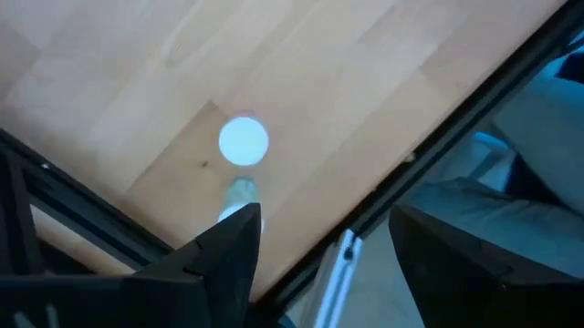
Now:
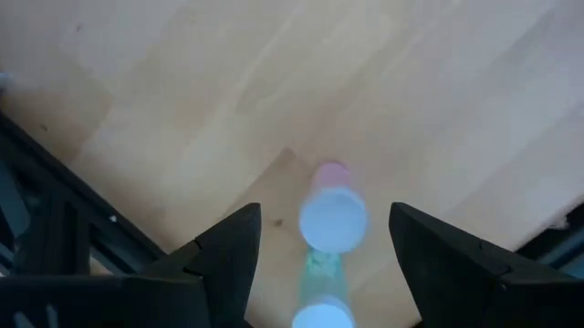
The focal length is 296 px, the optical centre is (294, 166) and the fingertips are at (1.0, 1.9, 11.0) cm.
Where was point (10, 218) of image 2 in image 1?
out of view
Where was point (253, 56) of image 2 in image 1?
[178, 20]
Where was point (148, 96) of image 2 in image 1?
[75, 51]
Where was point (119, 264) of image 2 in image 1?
[56, 207]
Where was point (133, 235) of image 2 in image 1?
[67, 181]
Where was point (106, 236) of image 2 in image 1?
[41, 180]
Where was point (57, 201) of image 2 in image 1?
out of view
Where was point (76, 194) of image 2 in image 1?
[3, 143]
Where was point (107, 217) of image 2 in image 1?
[39, 164]
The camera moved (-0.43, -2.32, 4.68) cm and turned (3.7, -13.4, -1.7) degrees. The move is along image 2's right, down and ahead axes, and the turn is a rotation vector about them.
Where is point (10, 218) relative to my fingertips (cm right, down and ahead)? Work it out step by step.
Match in image 1: out of view, so can't triangulate
Depth by eye ≈ 15.7 cm
Right of the camera ≈ -15.3 cm
Down from the camera ≈ 2.8 cm
Offset = (right, down, depth) − fingertips = (-15.3, 2.8, 15.7) − (1.0, 1.9, 11.0) = (-16.3, 0.9, 4.7) cm
Between the fingers? no
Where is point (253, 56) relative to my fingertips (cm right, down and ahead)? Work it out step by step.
Match in image 1: (178, 20)
Lens distortion: small
Without the rotation = (178, 20) rotated by (-3.7, 13.4, 1.7) degrees = (258, 49)
Shift in y = 49 − 56 = -7 px, too small to triangulate
Depth by eye ≈ 16.3 cm
Right of the camera = (x − centre x) × depth / focal length = (253 − 294) × 16.3 / 296 = -2.3 cm
Down from the camera = (y − centre y) × depth / focal length = (56 − 166) × 16.3 / 296 = -6.1 cm
Offset = (right, down, depth) − fingertips = (-2.3, -6.1, 16.3) − (1.0, 1.9, 11.0) = (-3.3, -8.0, 5.3) cm
Between the fingers? no
